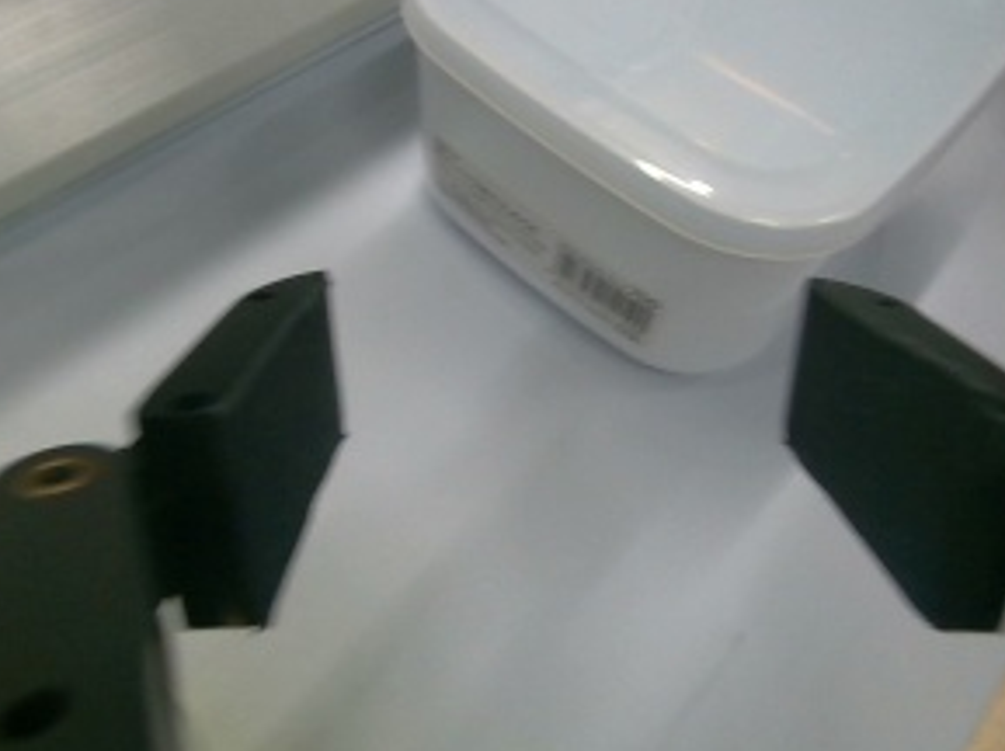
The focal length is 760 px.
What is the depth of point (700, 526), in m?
0.17
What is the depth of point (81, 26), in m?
0.21
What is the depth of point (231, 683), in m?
0.14
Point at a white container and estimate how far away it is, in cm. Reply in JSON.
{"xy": [634, 137], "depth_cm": 13.8}
